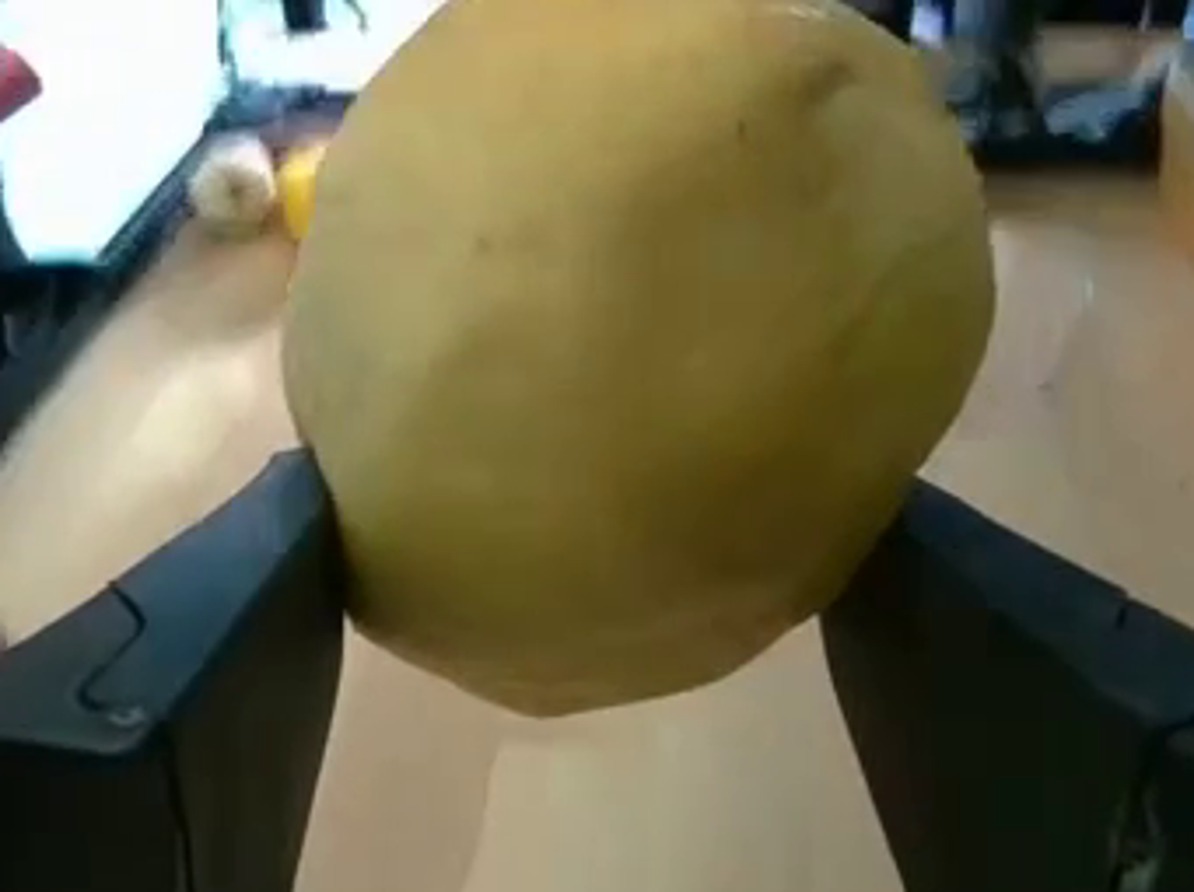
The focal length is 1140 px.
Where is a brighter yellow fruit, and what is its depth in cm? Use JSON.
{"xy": [642, 292], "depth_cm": 7.5}
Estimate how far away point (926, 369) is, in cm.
7.9
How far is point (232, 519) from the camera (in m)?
0.086
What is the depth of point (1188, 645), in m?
0.066
